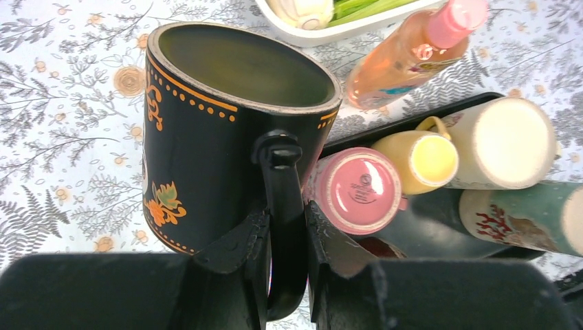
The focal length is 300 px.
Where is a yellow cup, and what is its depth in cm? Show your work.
Pixel: (419, 150)
Edges: (405, 131), (433, 189)
Apparent size = sqrt((433 - 405)^2 + (189 - 131)^2) = 64 px
True size ≈ 7.1 cm
Distance = focal length * true size / apparent size = 300 * 7.1 / 64 = 33.3 cm
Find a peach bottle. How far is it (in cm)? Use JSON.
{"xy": [423, 47], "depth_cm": 24.5}
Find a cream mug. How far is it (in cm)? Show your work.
Pixel: (500, 130)
Edges: (455, 146), (556, 141)
Apparent size = sqrt((556 - 455)^2 + (146 - 141)^2) = 101 px
True size ≈ 10.7 cm
Distance = focal length * true size / apparent size = 300 * 10.7 / 101 = 31.8 cm
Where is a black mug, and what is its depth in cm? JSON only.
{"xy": [213, 172], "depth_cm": 13.5}
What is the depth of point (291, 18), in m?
0.326
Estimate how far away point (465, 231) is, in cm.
42.1
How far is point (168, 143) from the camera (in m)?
0.135
